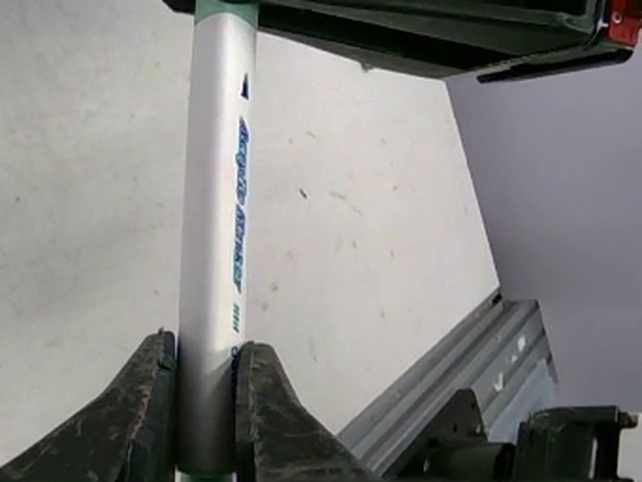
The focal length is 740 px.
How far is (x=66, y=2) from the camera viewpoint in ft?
1.155

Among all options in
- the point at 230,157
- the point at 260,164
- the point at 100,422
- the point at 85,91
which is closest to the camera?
the point at 100,422

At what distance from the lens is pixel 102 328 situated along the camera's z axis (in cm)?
33.7

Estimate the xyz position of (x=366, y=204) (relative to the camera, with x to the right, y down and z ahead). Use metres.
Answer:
(0.032, -0.026, 0.553)

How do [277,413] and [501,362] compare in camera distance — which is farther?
[501,362]

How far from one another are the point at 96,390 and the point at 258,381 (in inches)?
9.31

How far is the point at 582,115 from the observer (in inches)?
27.92

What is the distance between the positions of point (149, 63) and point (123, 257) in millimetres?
110

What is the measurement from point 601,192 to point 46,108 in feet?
1.804

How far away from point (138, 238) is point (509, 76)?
0.741ft

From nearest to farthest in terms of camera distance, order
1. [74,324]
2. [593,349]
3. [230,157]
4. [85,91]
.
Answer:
1. [230,157]
2. [74,324]
3. [85,91]
4. [593,349]

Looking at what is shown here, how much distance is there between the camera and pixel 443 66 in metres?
0.180

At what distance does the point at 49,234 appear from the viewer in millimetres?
322

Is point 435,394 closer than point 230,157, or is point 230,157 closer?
point 230,157

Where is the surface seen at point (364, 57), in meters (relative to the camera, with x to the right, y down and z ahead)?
(0.010, -0.043, 0.180)

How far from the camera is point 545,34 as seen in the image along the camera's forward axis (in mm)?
152

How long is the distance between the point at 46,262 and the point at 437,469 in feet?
1.105

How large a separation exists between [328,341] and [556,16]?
35.5 cm

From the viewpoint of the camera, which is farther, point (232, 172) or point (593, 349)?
point (593, 349)

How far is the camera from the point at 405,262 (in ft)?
1.929

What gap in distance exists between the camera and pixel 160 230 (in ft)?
1.242

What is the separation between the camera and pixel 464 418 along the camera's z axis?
2.009 ft

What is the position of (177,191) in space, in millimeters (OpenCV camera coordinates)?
(-77, -27, 395)
